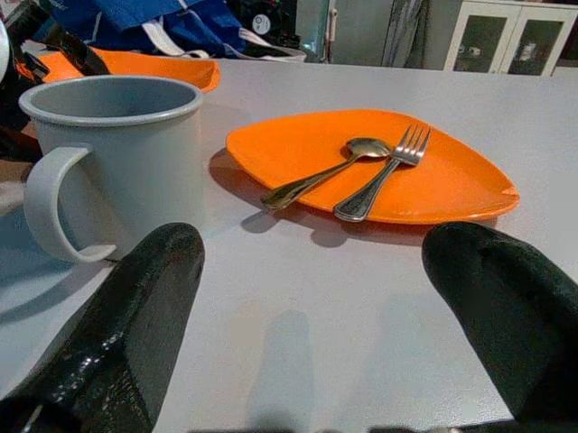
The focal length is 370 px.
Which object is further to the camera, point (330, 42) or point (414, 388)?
point (330, 42)

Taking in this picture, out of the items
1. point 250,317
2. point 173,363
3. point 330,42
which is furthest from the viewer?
point 330,42

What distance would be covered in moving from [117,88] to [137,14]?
0.596 m

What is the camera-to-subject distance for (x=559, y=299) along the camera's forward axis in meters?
0.064

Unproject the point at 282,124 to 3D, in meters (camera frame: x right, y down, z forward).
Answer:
(-0.007, -0.087, 0.352)

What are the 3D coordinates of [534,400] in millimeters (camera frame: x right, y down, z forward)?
(46, 35, 70)

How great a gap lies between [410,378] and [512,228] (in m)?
0.154

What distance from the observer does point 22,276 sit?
0.178 m

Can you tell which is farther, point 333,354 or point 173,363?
point 333,354

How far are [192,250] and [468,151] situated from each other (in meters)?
0.306

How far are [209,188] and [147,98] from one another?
0.244 ft

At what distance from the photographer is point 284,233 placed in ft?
0.739

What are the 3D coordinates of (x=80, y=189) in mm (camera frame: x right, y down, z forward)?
(-94, -12, 163)

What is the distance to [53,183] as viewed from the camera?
13.8 centimetres

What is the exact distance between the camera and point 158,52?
0.708m

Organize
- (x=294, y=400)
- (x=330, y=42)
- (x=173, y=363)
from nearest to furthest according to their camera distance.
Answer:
1. (x=173, y=363)
2. (x=294, y=400)
3. (x=330, y=42)

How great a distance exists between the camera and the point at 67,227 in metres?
0.175

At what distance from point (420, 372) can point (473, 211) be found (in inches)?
4.97

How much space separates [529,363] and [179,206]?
0.164m

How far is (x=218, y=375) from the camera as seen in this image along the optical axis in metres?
0.141

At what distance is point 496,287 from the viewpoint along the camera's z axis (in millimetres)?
76

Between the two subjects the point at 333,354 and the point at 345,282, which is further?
the point at 345,282

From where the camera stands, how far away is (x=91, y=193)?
165mm
